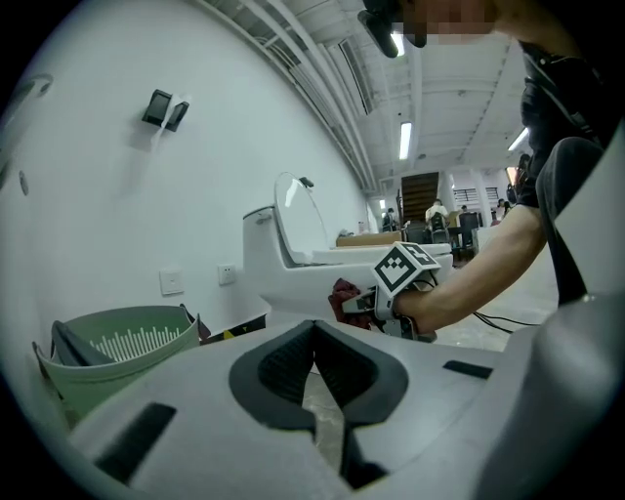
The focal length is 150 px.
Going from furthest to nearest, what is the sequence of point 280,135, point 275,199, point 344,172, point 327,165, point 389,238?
point 344,172, point 327,165, point 389,238, point 280,135, point 275,199

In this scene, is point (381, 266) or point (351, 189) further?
point (351, 189)

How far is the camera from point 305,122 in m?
1.508

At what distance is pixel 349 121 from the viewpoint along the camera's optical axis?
194.8cm

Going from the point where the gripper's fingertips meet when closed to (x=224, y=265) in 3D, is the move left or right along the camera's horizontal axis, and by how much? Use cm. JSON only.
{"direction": "left", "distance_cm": 42.6}

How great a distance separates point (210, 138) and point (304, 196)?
599 millimetres

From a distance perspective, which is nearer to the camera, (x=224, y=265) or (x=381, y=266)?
(x=381, y=266)

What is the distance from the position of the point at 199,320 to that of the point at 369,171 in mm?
4283

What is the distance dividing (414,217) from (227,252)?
5.745 metres

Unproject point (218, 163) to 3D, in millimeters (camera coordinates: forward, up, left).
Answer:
(625, 441, 483)

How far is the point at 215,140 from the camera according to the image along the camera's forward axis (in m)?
0.595

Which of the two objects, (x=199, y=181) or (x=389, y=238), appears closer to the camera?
(x=199, y=181)

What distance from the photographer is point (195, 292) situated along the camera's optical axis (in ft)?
1.690

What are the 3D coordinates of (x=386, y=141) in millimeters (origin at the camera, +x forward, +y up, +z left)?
(2698, 2444, -1674)

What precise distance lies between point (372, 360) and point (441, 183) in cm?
550.6

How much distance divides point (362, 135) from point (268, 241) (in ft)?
11.265

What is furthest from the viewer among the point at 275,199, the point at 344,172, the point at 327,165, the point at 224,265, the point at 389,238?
the point at 344,172

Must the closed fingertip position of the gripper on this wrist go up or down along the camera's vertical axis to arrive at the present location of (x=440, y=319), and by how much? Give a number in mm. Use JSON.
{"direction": "down", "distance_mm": 50}

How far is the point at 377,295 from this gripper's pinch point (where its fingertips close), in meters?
0.156

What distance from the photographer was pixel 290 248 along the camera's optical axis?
48.3 centimetres

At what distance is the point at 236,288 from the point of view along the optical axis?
69.5 cm

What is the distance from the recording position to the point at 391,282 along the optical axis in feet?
0.679

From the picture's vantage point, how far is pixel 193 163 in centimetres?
51.4

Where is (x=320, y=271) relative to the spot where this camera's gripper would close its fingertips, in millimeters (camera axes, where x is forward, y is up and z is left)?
(279, -8, -15)

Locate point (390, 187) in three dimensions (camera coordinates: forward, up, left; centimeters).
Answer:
(458.4, 212.7, -271.2)

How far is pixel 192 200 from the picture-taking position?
52.4 centimetres

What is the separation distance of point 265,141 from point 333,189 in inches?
53.90
